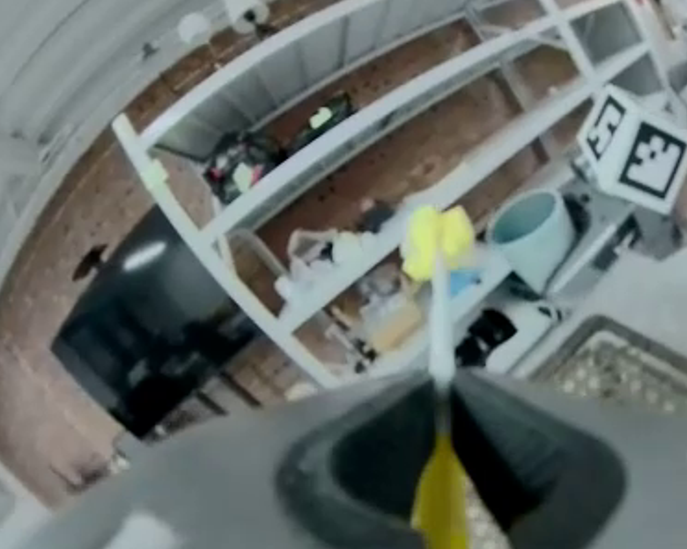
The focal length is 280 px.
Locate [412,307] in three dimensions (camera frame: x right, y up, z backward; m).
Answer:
(0.259, -0.132, -1.055)

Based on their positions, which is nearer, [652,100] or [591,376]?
[591,376]

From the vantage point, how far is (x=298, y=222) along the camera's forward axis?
1.61 m

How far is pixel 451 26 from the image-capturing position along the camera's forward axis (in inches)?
50.99

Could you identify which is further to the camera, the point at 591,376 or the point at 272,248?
the point at 272,248

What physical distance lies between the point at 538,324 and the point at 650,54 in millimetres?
2106

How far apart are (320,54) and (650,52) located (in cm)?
222.9

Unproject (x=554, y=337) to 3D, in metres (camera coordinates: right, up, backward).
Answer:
(1.104, -0.388, -1.215)

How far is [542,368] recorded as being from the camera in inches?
21.42

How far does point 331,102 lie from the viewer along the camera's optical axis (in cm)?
92.9

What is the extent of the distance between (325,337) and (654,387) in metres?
1.63

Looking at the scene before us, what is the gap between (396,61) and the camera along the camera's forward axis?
1.38 m

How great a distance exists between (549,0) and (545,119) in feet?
2.28

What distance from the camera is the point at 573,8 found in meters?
0.72

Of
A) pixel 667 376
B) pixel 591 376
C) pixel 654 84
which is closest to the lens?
pixel 667 376

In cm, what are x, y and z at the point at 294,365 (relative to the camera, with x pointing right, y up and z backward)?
(-32.4, -57.4, -184.1)

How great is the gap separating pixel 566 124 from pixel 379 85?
1434mm

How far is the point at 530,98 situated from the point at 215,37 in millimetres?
2076

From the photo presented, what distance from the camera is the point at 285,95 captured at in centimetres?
132.0

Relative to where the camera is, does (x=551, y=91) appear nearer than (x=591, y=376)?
No

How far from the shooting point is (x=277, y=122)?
4.779 ft

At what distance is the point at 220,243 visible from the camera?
46.40 inches

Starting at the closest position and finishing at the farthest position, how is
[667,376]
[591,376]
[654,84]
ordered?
[667,376]
[591,376]
[654,84]
